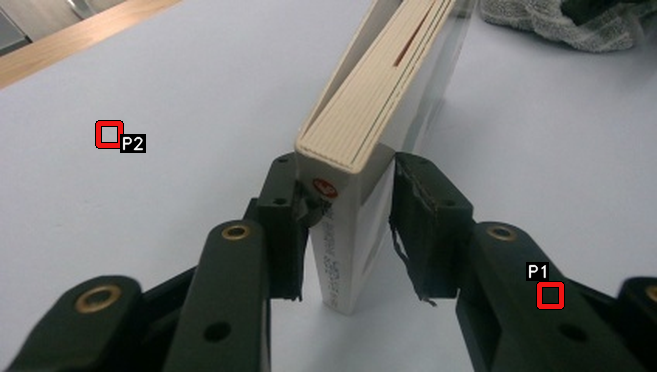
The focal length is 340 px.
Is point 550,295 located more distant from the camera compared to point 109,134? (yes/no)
no

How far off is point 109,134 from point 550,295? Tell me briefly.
Somewhere around 28.3 centimeters.

